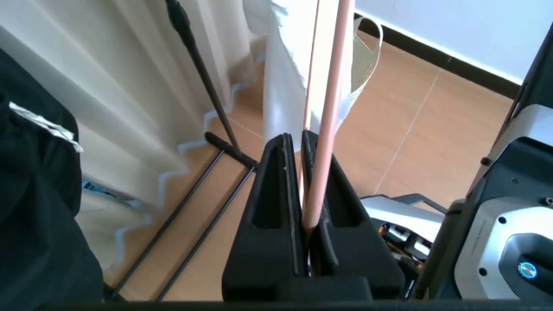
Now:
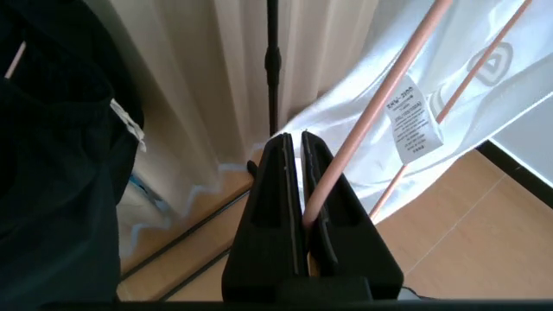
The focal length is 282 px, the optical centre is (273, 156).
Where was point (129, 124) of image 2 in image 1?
[49, 128]
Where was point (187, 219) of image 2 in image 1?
[165, 208]
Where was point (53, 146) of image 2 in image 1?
out of view
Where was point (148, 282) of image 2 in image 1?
[149, 276]
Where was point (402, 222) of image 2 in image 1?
[364, 142]
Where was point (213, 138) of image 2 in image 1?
[160, 121]
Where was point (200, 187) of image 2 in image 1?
[167, 173]
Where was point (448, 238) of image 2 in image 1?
[406, 143]
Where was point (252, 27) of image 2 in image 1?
out of view
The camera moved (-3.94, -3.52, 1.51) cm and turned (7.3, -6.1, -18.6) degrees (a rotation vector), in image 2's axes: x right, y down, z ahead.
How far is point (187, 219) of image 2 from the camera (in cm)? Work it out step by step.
Match in image 1: (165, 208)
Lens distortion: small
Without the rotation = (165, 208) rotated by (-7.3, 6.1, 18.6) degrees = (179, 210)
Disparity in y = 210 - 219 = -9 px, too small to triangulate
Depth by eye ≈ 123.8 cm
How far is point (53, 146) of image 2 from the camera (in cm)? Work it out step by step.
Match in image 1: out of view, so can't triangulate
Depth by eye ≈ 30.7 cm
